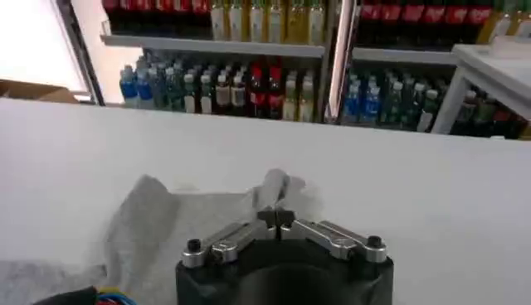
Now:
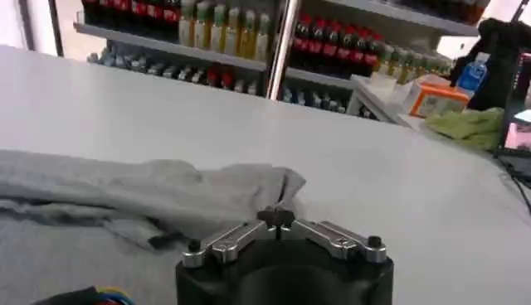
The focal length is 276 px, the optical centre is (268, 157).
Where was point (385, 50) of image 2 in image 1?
[504, 0]
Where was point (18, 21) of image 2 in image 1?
[68, 41]
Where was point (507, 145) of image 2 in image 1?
out of view
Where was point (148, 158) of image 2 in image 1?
out of view
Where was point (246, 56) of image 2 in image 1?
[296, 42]
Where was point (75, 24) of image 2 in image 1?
[102, 36]
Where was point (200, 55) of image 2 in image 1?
[240, 49]
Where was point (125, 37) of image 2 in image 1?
[155, 42]
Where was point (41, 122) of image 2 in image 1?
out of view
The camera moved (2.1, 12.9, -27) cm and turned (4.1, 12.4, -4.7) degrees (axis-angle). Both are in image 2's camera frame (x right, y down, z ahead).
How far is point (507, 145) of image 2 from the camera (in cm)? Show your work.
Match in image 1: out of view, so can't triangulate
Estimated depth ≈ 62.5 cm
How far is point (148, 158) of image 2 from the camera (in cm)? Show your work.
Match in image 1: out of view, so can't triangulate
Estimated depth ≈ 34.8 cm
